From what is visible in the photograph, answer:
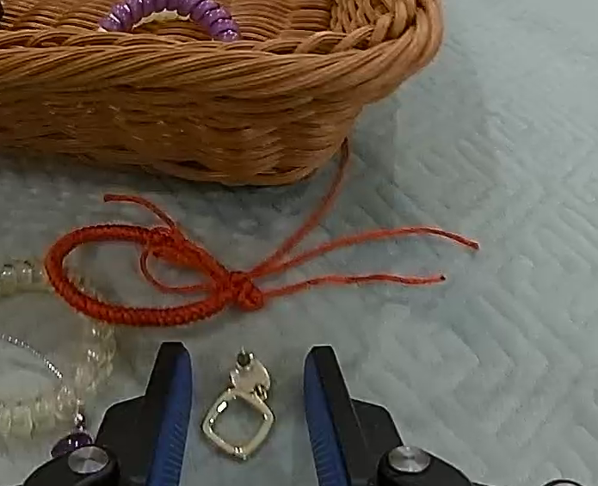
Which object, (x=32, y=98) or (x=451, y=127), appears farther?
(x=451, y=127)

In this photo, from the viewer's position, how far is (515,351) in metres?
0.135

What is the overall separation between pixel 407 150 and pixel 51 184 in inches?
4.83

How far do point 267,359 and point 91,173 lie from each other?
87 mm

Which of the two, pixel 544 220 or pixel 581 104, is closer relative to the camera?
pixel 544 220

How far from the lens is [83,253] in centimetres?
14.5

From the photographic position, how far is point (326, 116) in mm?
124

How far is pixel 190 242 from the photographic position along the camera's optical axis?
140 millimetres

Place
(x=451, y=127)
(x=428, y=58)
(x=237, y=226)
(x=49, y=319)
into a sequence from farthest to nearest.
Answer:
(x=451, y=127)
(x=237, y=226)
(x=49, y=319)
(x=428, y=58)

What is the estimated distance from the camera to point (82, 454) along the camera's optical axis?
0.243 ft

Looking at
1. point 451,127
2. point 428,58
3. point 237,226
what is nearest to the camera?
point 428,58

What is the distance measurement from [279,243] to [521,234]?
0.078 meters

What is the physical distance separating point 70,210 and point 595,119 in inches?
8.47

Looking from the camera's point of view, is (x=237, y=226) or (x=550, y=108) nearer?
(x=237, y=226)

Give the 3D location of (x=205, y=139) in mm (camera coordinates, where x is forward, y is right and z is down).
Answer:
(134, -24, -27)

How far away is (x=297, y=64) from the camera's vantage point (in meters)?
0.100

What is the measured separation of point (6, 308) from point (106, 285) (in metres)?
0.030

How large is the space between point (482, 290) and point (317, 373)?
0.062 meters

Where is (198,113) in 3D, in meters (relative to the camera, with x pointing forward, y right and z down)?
(0.119, -0.023, -0.030)

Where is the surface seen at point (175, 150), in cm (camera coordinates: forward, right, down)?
(14.3, -3.4, -2.6)

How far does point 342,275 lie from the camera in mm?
147

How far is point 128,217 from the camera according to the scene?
0.506ft

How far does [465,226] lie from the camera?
0.161m
